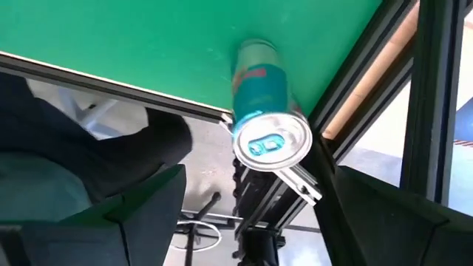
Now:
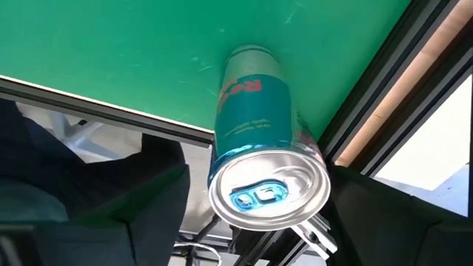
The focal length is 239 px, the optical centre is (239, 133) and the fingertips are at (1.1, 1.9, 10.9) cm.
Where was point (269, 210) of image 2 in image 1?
[272, 156]
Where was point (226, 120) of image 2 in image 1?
[244, 97]
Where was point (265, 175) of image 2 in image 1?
[270, 131]
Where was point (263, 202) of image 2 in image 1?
[268, 150]
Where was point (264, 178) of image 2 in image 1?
[270, 133]
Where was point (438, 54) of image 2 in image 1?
[404, 44]
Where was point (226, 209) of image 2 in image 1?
[244, 156]
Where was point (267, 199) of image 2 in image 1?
[271, 148]
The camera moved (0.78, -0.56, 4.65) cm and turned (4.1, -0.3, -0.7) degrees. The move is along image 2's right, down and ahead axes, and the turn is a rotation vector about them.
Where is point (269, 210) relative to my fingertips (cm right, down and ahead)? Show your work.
In image 1: (272, 156)
Lens distortion: small
Without the rotation = (272, 156) rotated by (-4.1, 0.3, 0.7) degrees = (273, 174)
Parallax in y = 174 − 210 = -36 px
Pixels from centre = 174 − 133 = 41 px
Depth = (focal length × move down − pixels from centre × move ahead) / parallax = (239 × (-0.56) − 41 × 4.65) / (-36) = (-133.84 − 190.65) / (-36) = -324.49 / (-36) = 9.0 cm
Right of the camera = (x − centre x) × depth / focal length = (269 − 239) × 9.0 / 239 = 1.1 cm
Down from the camera = (y − centre y) × depth / focal length = (210 − 133) × 9.0 / 239 = 2.9 cm
From the fingertips = (right, down, depth) − fingertips = (1.1, 2.9, 9.0) − (1.1, 1.9, 10.9) = (0.0, 1.0, -1.9) cm
Between the fingers? yes
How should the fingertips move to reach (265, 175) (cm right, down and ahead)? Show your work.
In image 1: (270, 131)
Lens distortion: small
Without the rotation = (270, 131) rotated by (-4.1, 0.3, 0.7) degrees = (271, 149)
Parallax in y = 149 − 175 = -26 px
Pixels from centre = 149 − 133 = 16 px
Depth = (focal length × move down − pixels from centre × move ahead) / parallax = (239 × (-0.56) − 16 × 4.65) / (-26) = (-133.84 − 74.4) / (-26) = -208.24 / (-26) = 8.0 cm
Right of the camera = (x − centre x) × depth / focal length = (265 − 239) × 8.0 / 239 = 0.9 cm
Down from the camera = (y − centre y) × depth / focal length = (175 − 133) × 8.0 / 239 = 1.4 cm
From the fingertips = (right, down, depth) − fingertips = (0.9, 1.4, 8.0) − (1.1, 1.9, 10.9) = (-0.2, -0.5, -2.9) cm
Between the fingers? maybe
